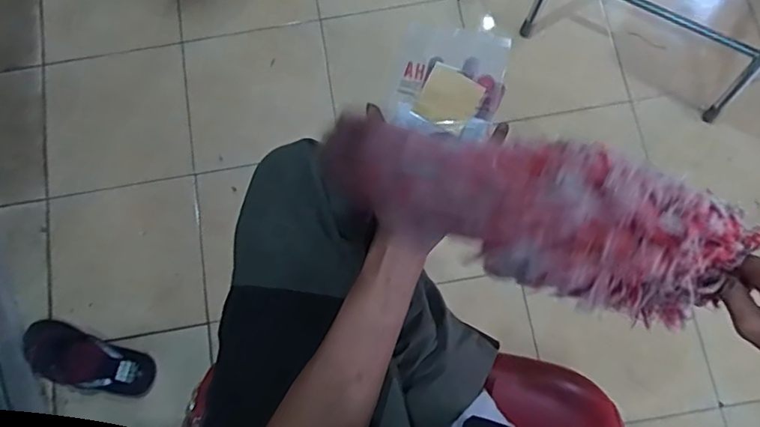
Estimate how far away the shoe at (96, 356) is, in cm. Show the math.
Opposite edges: (22, 337), (150, 388)
Actual span parallel to the image plane ≈ 25.2 cm
Apparent span = √((150 - 22)² + (388 - 337)²) = 138 px
Focal length ≈ 560 px
Distance = focal length × actual span / apparent span = 560 × 25.2 / 138 = 102.3 cm
